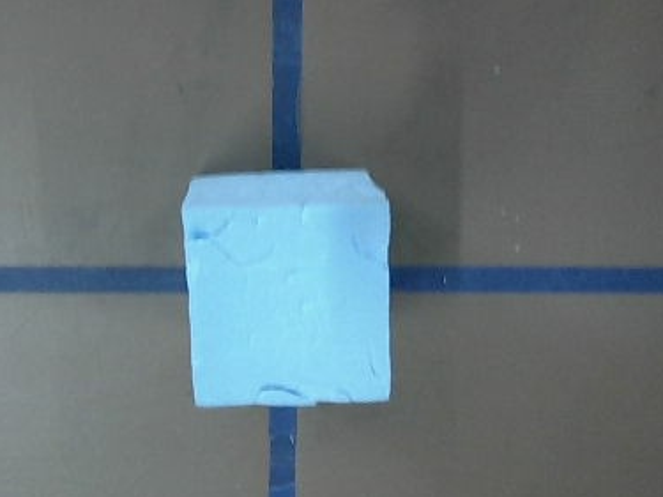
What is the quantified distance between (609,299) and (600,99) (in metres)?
0.07

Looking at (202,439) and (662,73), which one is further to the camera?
(202,439)

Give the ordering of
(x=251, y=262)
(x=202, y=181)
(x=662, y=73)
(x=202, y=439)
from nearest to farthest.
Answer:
(x=251, y=262) < (x=202, y=181) < (x=662, y=73) < (x=202, y=439)

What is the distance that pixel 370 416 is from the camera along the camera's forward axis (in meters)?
0.32

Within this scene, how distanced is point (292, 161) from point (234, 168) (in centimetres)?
2.1

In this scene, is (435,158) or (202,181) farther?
(435,158)

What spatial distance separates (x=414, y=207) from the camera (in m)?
0.30

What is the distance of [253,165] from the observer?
0.29m

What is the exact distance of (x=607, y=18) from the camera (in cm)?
28.5

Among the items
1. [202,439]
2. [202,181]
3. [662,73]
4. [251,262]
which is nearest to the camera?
[251,262]

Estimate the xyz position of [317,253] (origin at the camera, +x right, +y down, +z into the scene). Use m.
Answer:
(-0.004, 0.002, 0.237)

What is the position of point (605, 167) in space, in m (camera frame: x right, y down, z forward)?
(0.096, -0.029, 0.299)

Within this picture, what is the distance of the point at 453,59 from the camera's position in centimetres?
28.5

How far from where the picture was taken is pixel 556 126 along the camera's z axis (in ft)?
0.96

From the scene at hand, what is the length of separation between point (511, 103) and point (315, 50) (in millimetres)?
71

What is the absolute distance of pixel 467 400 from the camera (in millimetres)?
319

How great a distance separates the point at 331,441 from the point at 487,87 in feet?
0.47

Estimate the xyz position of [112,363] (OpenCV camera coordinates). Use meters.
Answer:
(-0.083, 0.044, 0.304)

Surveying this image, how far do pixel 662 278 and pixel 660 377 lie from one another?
0.130 feet

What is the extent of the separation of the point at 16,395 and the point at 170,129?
11.9cm

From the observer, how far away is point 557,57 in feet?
0.94

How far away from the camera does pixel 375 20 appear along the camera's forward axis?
279 millimetres
